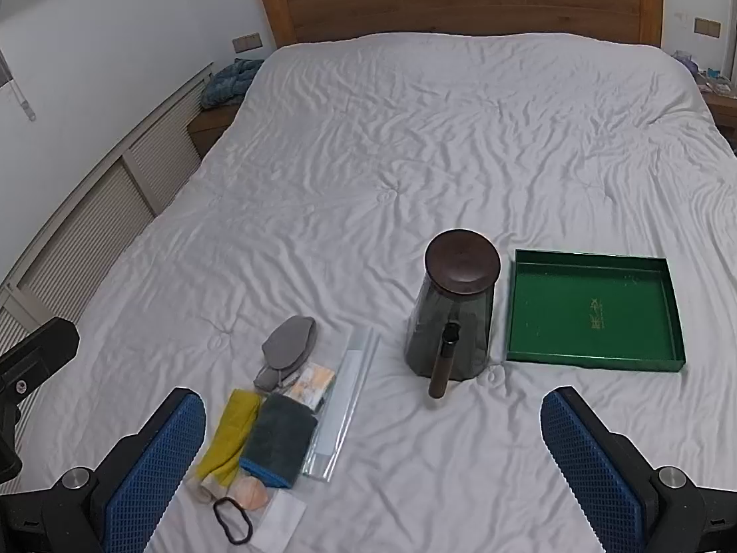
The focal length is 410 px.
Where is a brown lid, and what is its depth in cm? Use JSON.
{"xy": [461, 258], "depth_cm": 45.5}
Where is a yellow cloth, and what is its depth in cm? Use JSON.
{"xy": [239, 414], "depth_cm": 57.8}
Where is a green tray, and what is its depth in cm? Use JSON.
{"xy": [575, 309], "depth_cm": 62.0}
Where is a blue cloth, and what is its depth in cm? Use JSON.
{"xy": [232, 80], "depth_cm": 181.2}
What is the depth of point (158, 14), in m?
1.448
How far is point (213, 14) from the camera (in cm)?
169.7
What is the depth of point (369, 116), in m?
1.184
